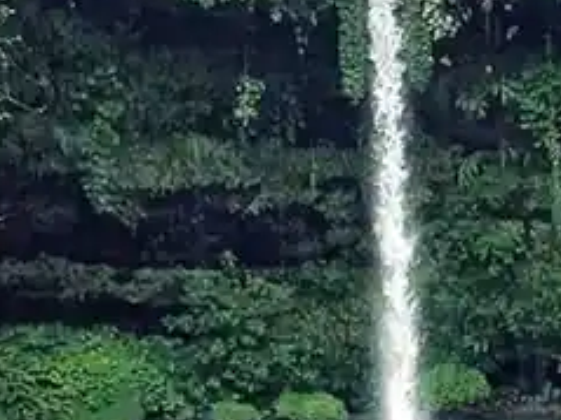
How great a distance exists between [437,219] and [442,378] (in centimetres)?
202

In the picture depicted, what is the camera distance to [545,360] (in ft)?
66.2

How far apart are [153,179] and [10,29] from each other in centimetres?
257

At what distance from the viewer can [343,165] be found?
2056cm

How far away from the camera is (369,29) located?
64.8 feet

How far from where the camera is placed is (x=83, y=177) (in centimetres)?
1963

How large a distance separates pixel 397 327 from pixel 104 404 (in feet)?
12.3

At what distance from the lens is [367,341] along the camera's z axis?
20361 mm

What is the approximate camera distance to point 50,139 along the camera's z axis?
19.4 meters

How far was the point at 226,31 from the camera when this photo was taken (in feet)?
65.9

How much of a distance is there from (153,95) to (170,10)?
1.07 meters

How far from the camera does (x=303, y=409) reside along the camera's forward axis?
19.6 metres

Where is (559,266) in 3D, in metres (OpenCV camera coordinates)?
(3.40, 0.69, 20.12)

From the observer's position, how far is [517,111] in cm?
2006

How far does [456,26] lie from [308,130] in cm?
250

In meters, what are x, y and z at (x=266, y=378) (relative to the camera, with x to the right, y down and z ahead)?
(-0.17, 2.03, 20.15)

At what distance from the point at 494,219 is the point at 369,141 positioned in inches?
71.2

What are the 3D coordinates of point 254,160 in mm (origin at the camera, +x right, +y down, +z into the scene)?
(-316, -607, 20373)
